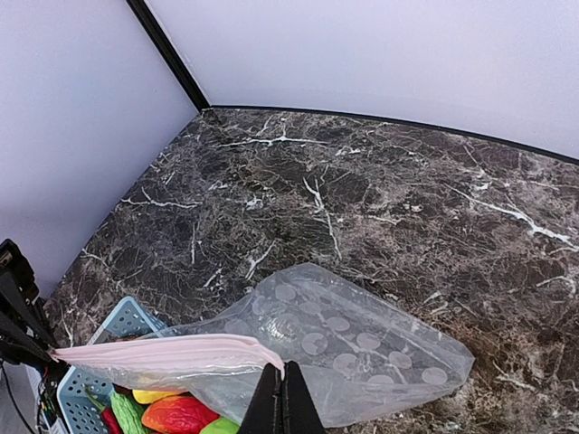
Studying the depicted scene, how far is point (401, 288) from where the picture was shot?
1.124ft

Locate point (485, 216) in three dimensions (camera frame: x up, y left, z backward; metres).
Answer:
(0.002, -0.269, -0.349)

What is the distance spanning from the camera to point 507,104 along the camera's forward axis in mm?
368

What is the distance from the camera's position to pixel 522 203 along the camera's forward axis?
33.3 centimetres

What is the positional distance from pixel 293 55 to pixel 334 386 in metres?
0.566

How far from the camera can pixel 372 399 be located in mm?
270

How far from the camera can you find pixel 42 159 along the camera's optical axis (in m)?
0.568

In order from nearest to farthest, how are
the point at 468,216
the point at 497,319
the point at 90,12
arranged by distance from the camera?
the point at 497,319, the point at 468,216, the point at 90,12

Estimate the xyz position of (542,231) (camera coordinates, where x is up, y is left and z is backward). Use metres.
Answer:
(-0.018, -0.336, -0.300)

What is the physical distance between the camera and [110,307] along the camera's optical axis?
50.1 centimetres

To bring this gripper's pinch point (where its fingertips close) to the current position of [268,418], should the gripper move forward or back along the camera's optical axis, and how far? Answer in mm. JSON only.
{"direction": "back", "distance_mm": 31}

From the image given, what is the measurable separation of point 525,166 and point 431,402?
355 millimetres

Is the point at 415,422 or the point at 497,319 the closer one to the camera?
the point at 415,422

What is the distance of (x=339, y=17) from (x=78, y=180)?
2.238 feet

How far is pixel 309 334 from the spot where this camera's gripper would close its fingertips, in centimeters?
26.1

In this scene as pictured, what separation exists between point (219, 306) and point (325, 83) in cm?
45.5

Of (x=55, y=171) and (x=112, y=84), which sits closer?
(x=55, y=171)

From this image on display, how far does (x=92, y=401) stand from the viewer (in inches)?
13.80

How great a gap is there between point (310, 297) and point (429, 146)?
0.995 feet

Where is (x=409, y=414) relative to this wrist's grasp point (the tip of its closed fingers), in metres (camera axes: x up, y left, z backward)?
(-0.150, -0.131, -0.161)

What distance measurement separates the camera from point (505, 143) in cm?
39.8

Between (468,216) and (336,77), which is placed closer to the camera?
(468,216)

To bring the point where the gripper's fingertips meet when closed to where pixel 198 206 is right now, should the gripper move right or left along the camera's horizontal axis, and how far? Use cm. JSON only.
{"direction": "left", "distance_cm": 15.6}

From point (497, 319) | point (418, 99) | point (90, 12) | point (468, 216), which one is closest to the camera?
point (497, 319)

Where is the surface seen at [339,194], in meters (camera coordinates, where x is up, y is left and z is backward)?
(0.035, -0.089, -0.463)

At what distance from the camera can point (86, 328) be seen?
493 mm

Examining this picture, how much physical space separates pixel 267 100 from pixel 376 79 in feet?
0.999
